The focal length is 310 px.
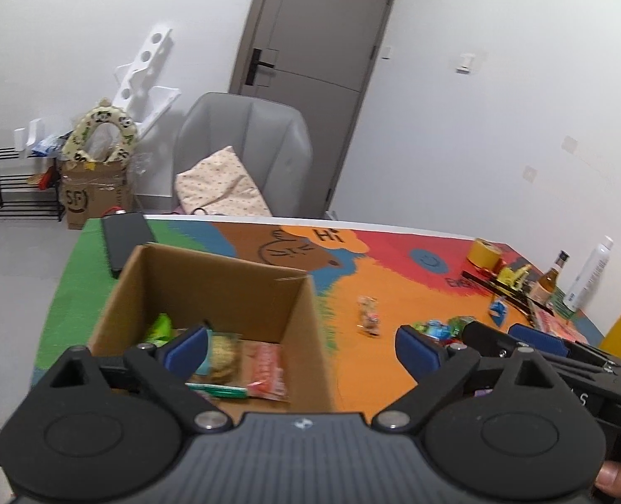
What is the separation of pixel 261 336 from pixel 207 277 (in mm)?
88

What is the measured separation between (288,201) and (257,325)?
0.799m

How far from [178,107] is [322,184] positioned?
1144 millimetres

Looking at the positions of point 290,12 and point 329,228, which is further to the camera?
point 290,12

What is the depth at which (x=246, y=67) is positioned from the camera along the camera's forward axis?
5.208 feet

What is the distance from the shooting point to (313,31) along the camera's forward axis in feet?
5.137

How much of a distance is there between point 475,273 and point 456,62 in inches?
44.70

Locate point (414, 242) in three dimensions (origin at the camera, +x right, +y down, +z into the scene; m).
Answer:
(0.235, -0.022, 0.676)

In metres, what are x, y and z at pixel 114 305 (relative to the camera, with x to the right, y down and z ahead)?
(-0.137, 0.037, 0.185)

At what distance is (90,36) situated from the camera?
109.8 cm

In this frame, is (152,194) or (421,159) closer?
(421,159)

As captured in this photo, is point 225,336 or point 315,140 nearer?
point 225,336

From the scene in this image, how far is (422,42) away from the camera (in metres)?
1.359

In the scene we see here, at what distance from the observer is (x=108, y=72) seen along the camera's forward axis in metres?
1.278

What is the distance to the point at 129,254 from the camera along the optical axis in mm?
361

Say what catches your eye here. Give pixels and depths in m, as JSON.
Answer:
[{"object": "open cardboard box", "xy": [222, 281], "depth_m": 0.271}, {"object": "round cookie pack", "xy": [222, 354], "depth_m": 0.262}, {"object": "green packet", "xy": [159, 329], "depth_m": 0.246}, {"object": "red packet", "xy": [268, 371], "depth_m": 0.281}]

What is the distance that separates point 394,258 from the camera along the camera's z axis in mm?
584

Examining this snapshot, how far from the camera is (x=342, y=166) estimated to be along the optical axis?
2175 millimetres
